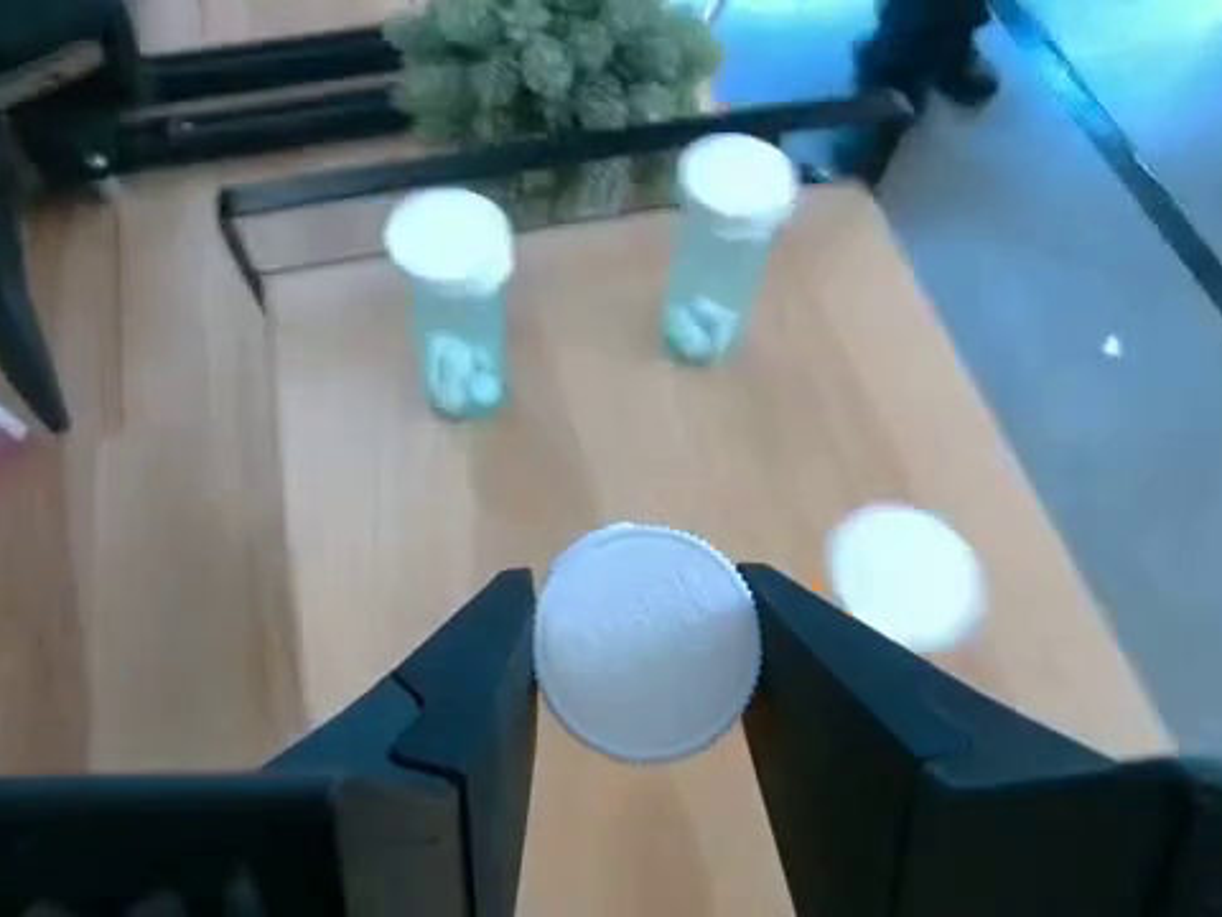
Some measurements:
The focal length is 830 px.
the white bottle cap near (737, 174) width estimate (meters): 0.027
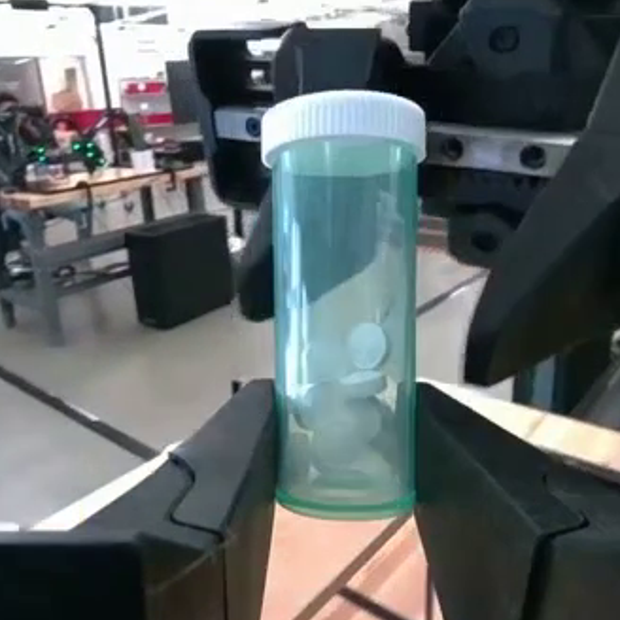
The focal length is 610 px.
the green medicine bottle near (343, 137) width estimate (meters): 0.022
